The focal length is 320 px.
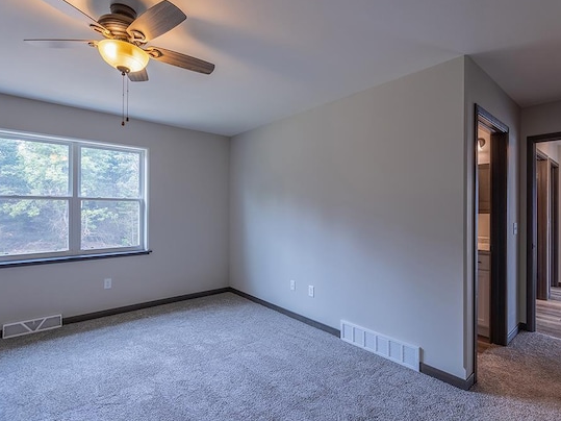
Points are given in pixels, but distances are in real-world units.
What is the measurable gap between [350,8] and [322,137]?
5.62ft

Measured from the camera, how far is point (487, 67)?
8.09ft

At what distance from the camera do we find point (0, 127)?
3286 mm

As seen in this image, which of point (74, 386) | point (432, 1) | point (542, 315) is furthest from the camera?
point (542, 315)

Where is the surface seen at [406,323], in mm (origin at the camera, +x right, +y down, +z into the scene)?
(1069, 956, 2636)

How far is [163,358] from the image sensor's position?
2792mm

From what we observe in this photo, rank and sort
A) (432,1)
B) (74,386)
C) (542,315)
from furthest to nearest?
(542,315), (74,386), (432,1)

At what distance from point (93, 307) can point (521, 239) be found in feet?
16.3

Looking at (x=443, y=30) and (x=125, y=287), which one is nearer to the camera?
(x=443, y=30)

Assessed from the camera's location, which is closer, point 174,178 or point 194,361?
point 194,361

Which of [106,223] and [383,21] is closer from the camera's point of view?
[383,21]

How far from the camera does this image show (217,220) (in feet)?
16.2

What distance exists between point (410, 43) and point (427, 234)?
1.43 meters

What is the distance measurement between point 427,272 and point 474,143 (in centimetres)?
107

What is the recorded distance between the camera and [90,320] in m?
3.76

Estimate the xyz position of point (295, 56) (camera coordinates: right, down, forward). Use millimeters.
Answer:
(114, -1163, 2396)

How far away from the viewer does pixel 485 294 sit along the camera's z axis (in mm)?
3155

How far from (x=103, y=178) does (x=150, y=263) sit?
1.22 meters

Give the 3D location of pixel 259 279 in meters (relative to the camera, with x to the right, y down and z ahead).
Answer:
(-0.29, 0.97, 4.43)

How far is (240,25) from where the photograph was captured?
6.54ft

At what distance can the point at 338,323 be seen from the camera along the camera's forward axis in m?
3.25

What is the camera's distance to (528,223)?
3.33 m

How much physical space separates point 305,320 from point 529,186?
9.38ft
